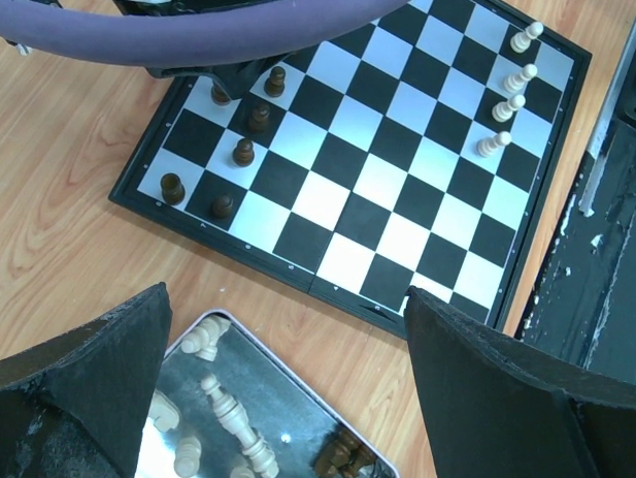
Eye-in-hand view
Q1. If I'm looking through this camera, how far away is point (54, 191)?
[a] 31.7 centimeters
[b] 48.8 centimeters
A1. [a] 31.7 centimeters

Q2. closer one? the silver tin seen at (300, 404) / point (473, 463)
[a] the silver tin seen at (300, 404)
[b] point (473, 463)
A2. [b] point (473, 463)

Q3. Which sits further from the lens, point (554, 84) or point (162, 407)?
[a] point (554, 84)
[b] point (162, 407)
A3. [a] point (554, 84)

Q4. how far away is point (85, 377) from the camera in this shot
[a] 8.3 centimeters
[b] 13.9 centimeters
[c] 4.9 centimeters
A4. [a] 8.3 centimeters

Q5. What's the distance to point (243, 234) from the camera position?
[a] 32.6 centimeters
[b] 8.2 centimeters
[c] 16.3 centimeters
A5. [a] 32.6 centimeters

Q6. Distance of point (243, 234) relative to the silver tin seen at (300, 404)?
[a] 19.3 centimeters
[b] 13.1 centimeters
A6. [b] 13.1 centimeters

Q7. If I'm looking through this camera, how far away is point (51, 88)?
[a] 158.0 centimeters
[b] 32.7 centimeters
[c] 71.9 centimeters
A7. [b] 32.7 centimeters

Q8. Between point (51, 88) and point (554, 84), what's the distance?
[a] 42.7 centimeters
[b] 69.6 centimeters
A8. [a] 42.7 centimeters

